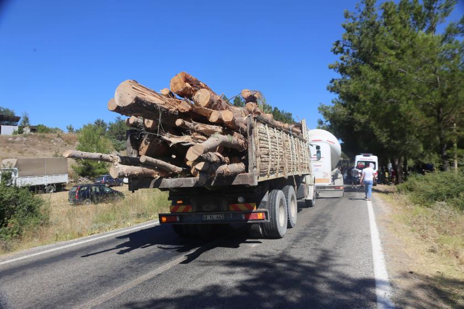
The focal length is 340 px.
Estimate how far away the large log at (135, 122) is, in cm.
623.0
